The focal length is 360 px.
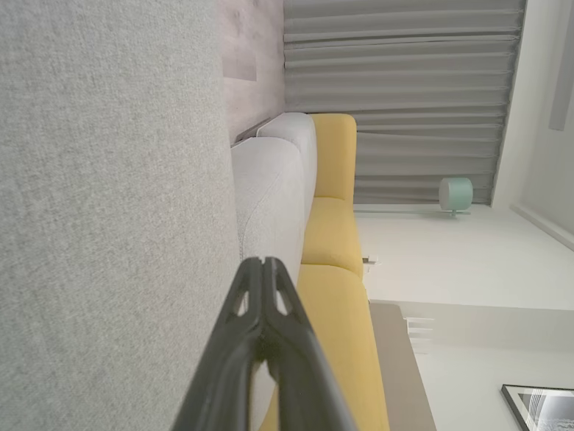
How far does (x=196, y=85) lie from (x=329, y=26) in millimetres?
3467

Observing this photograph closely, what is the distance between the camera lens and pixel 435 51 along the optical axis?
3.312 meters

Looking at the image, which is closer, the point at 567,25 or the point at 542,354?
the point at 542,354

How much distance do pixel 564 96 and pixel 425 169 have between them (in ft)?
3.833

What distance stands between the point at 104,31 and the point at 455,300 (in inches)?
86.77

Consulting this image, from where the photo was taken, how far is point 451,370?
1837mm

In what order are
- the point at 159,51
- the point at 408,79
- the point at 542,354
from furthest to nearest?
1. the point at 408,79
2. the point at 542,354
3. the point at 159,51

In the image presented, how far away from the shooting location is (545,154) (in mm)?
3190

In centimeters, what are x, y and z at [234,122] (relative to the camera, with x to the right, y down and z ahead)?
(-25.6, -44.5, 176.1)

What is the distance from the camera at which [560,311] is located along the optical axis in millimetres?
1958

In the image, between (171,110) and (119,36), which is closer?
(119,36)

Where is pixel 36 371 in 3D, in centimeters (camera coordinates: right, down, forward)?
(-9.5, 5.9, 12.5)

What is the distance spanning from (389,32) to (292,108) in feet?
3.424

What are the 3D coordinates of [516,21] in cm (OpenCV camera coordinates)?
(190.0, -160.8, 317.7)

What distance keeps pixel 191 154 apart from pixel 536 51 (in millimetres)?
3741

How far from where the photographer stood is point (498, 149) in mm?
3475

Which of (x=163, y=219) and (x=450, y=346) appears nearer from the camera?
(x=163, y=219)

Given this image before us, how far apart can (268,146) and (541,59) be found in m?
2.941

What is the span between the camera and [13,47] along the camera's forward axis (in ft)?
0.384

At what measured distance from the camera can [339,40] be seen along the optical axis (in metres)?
3.362

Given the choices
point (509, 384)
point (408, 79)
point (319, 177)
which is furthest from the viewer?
point (408, 79)

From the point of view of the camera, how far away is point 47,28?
13.2 centimetres

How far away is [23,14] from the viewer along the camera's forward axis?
0.122m
